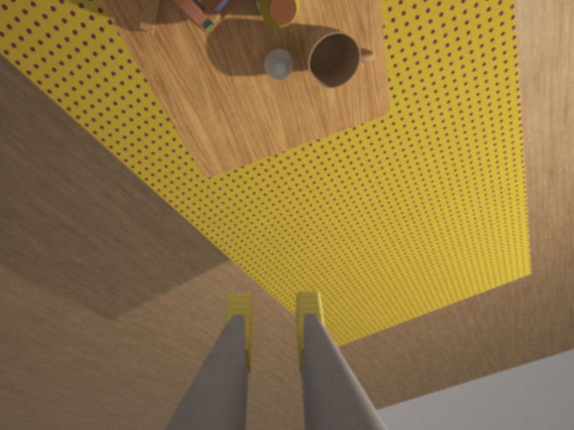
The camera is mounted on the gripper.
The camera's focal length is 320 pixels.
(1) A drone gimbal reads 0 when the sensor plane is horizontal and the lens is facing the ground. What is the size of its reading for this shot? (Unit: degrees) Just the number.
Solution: 42
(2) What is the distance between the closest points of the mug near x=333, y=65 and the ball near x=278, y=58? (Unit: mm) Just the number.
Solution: 18
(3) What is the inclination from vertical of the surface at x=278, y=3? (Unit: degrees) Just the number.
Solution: 90
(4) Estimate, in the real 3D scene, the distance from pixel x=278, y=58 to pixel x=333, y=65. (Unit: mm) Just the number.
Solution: 97
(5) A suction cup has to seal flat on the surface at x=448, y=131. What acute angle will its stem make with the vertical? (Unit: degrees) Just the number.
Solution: 0
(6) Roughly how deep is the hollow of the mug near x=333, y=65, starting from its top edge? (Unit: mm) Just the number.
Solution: 62
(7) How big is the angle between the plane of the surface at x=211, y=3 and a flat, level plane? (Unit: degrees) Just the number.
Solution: 24
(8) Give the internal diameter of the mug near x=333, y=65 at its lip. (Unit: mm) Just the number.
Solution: 69
